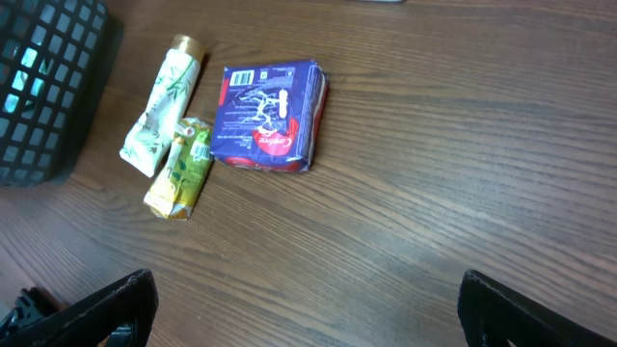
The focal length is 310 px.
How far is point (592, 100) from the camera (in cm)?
28.7
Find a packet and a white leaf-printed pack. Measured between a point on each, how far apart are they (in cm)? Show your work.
Packet: pixel (172, 196), depth ≈ 40.4 cm
White leaf-printed pack: pixel (145, 149), depth ≈ 43.5 cm
Offset in the image plane ≈ 8.1 cm
Depth offset = 43.5 - 40.4 = 3.1 cm
Straight-line distance = sqrt(offset in the image plane^2 + depth offset^2) = sqrt(8.1^2 + 3.1^2) = 8.7 cm
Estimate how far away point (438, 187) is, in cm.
32.1
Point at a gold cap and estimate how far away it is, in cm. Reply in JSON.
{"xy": [185, 43], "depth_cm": 45.0}
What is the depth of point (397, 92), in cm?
35.9
